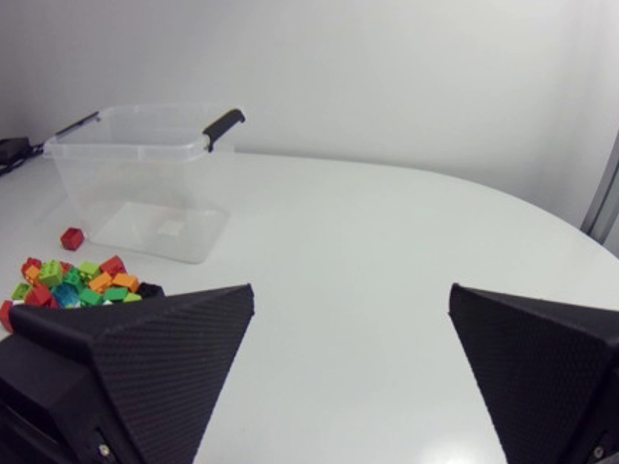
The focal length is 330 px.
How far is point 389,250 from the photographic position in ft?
1.549

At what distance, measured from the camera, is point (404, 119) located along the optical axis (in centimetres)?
67.9

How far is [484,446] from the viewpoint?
0.740ft

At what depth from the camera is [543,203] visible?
28.90 inches

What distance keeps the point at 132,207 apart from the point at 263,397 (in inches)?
11.24

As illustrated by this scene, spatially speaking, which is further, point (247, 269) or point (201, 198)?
point (247, 269)

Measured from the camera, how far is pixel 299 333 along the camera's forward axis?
35.1cm

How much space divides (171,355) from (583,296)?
54.9 centimetres

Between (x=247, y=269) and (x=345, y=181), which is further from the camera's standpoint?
(x=345, y=181)

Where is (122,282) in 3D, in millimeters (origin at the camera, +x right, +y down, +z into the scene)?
(-233, 65, 356)

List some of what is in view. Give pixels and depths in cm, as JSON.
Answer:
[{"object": "container", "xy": [147, 168], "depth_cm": 34.5}]

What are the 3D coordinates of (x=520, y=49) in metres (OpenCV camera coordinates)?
(0.459, -0.406, 0.530)

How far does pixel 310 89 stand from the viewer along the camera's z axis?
67.2 centimetres

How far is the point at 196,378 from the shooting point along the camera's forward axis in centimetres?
7.1

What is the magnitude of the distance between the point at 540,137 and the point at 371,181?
0.459 meters

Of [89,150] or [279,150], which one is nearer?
[89,150]

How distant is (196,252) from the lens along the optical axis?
1.390 ft

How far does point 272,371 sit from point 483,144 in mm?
678
